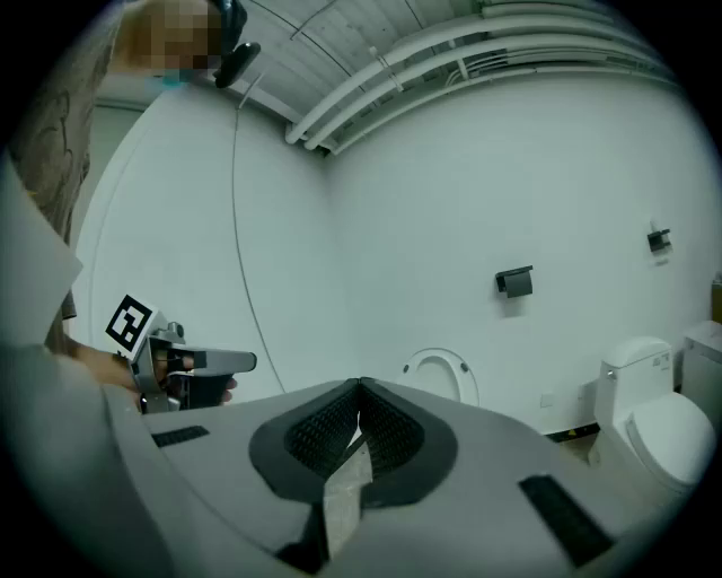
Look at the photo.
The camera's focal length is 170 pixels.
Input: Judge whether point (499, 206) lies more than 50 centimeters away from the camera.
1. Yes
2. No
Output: 1.
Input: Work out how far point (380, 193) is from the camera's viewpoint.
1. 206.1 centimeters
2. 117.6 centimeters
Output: 2.
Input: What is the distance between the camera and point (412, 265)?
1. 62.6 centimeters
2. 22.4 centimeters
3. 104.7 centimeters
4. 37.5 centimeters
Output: 3.
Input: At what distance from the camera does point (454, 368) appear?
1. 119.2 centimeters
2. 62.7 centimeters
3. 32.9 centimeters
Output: 2.
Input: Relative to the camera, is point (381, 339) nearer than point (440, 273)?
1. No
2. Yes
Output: 1.
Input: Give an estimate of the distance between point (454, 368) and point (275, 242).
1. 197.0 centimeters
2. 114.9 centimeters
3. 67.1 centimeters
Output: 2.
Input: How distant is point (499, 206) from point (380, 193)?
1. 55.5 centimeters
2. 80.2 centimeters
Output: 2.
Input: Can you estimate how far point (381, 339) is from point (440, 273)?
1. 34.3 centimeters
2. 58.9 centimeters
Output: 2.
